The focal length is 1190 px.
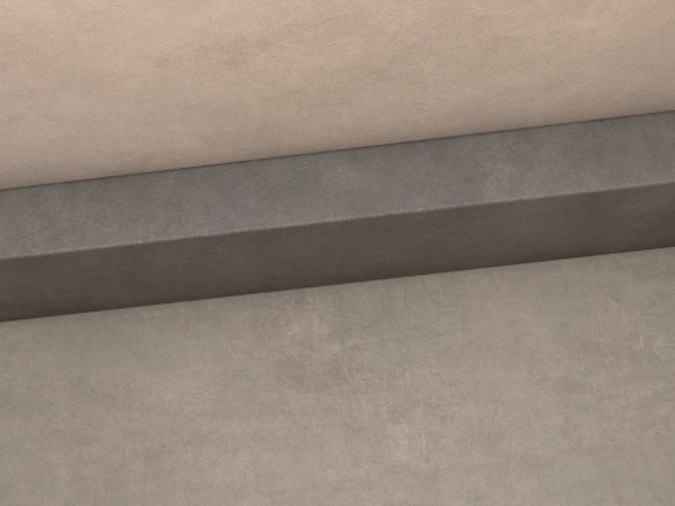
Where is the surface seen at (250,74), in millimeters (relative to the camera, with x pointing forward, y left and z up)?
(4113, 301, 603)

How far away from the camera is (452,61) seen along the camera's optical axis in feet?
13.8

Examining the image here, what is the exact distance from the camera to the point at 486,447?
5.08 m

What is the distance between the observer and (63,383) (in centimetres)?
516

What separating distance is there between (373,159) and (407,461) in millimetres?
1303

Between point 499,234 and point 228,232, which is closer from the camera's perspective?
point 228,232

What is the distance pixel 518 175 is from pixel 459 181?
0.23 meters

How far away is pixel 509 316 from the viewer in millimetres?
5288

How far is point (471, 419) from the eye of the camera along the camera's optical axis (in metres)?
5.12

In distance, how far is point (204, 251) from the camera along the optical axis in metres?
4.77

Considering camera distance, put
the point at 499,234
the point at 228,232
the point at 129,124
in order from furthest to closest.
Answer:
the point at 499,234 > the point at 228,232 > the point at 129,124

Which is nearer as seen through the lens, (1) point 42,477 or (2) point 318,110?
(2) point 318,110

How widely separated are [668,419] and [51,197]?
274 cm

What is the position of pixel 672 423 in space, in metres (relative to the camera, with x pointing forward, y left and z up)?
(5.12, -1.42, -0.73)

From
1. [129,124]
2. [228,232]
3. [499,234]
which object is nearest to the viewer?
[129,124]

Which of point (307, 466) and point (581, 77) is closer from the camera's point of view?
point (581, 77)

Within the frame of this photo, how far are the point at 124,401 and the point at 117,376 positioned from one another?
0.40 ft

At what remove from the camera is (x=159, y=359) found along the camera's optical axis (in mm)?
5208

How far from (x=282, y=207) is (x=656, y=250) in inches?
70.5

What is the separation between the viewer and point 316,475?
16.5ft

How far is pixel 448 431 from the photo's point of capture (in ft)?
16.7

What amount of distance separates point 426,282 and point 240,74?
1.61 m

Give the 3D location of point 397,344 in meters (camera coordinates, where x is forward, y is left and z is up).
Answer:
(5.24, -0.26, -0.40)
